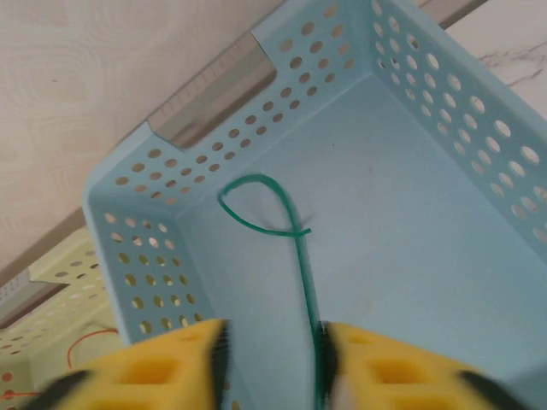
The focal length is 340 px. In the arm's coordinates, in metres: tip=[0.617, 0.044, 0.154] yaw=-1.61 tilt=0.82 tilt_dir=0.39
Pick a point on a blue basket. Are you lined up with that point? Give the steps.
Blue basket: at (146, 256)
Spot straight below the gripper: (361, 317)
Gap right in the picture ≈ -0.126 m
Gap up in the picture ≈ 0.038 m
Picture right, in the arm's axes = (cos(yaw), sin(yaw)) = (cos(-1.61), sin(-1.61)) = (-0.039, -0.999)
Picture up, in the arm's axes = (-sin(yaw), cos(yaw)) = (0.999, -0.039)
Move = gap right × picture right + gap up × picture up = -0.126 × (-0.039, -0.999) + 0.038 × (0.999, -0.039) = (0.043, 0.124) m
Target = tip + move = (0.617, 0.044) + (0.043, 0.124) = (0.660, 0.168) m
Distance to move = √(0.043² + 0.124²) = 0.131 m
Lined up (within 0.02 m)? 0.131 ≥ 0.02, so no
